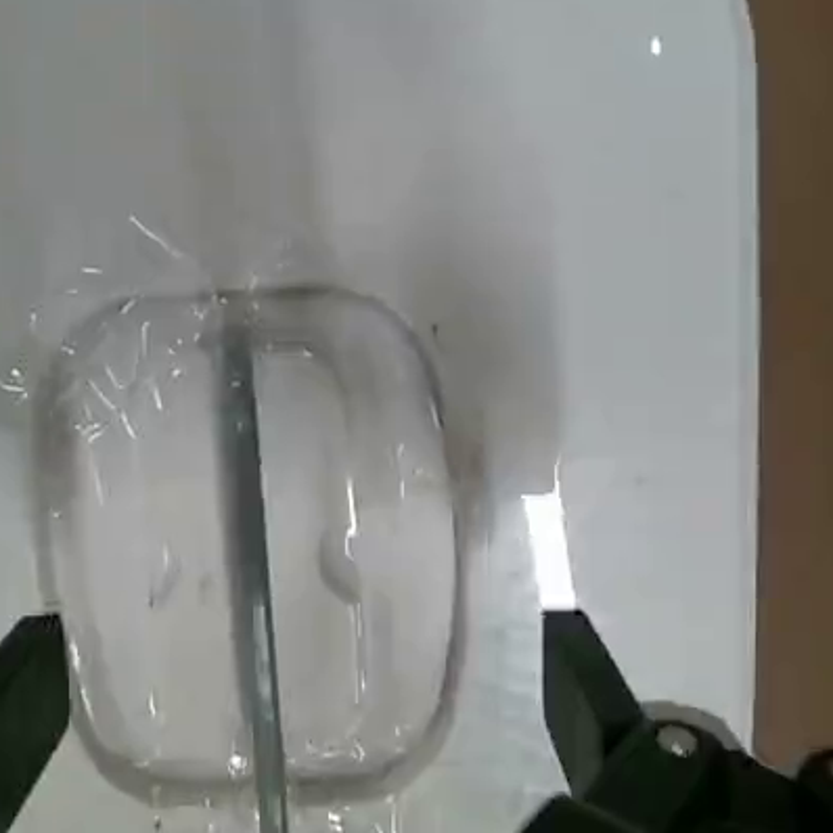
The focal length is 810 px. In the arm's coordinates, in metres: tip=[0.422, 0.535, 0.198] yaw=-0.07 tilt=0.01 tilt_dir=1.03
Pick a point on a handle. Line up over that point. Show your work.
Handle: at (243, 551)
Spot straight below the gripper: (317, 570)
Error right in the image ≈ -0.016 m
Error up in the image ≈ 0.005 m
Image right, in the arm's axes = (cos(yaw), sin(yaw)) = (cos(-0.07), sin(-0.07)) = (0.998, -0.070)
Image up, in the arm's axes = (-sin(yaw), cos(yaw)) = (0.070, 0.998)
Move = error right * image right + error up * image up = -0.016 * (0.998, -0.070) + 0.005 * (0.070, 0.998) = (-0.016, 0.006) m
New position = tip + move = (0.422, 0.535) + (-0.016, 0.006) = (0.406, 0.541) m
Distance to move = sqrt((-0.016)^2 + 0.006^2) = 0.017 m
Lined up before moving (within 0.02 m)? 0.017 < 0.02, so yes
